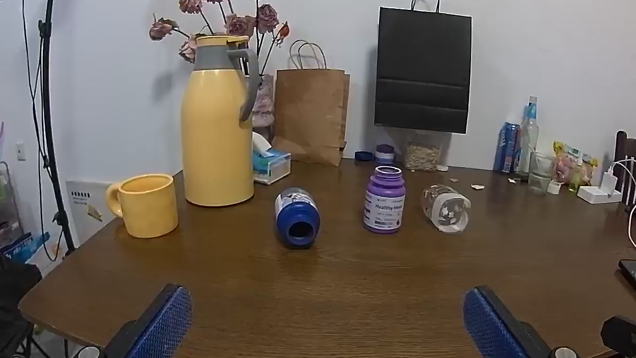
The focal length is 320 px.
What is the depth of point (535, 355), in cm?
6.4
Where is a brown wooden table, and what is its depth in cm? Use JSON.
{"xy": [355, 305], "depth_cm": 34.0}
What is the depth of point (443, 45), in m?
0.723
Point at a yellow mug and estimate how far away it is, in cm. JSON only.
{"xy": [146, 206], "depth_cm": 42.1}
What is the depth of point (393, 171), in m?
0.497
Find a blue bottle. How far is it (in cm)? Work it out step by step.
Pixel: (298, 219)
Opposite edges: (297, 187), (297, 249)
Size in pixels = 249 - 187 = 62 px
Actual size ≈ 9.1 cm
Distance = focal length · actual size / size in pixels = 320 · 9.1 / 62 = 47.0 cm
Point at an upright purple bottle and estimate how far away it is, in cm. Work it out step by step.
Pixel: (384, 200)
Opposite edges: (379, 233), (390, 165)
Size in pixels = √((390 - 379)² + (233 - 165)²) = 69 px
Actual size ≈ 10.8 cm
Distance = focal length · actual size / size in pixels = 320 · 10.8 / 69 = 50.1 cm
